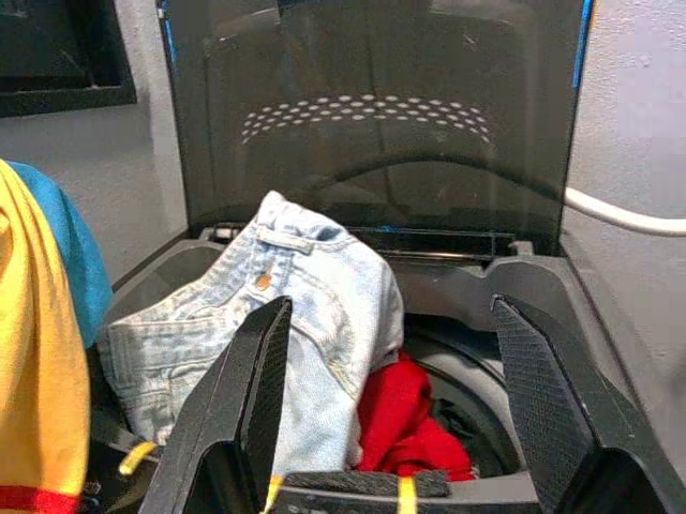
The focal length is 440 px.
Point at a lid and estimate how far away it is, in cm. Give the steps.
Pixel: (399, 112)
Endpoints: (178, 126), (571, 126)
Size in the image = 571 - 178 = 393 px
Actual size: about 41.2 cm
Depth = focal length * actual size / size in the image = 440 * 41.2 / 393 = 46.1 cm
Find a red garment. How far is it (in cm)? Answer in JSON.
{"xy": [403, 443], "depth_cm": 37.5}
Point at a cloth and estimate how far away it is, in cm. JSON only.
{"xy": [44, 372], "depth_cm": 24.1}
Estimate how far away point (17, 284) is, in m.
0.23
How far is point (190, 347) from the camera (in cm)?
38.9
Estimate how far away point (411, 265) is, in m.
0.48
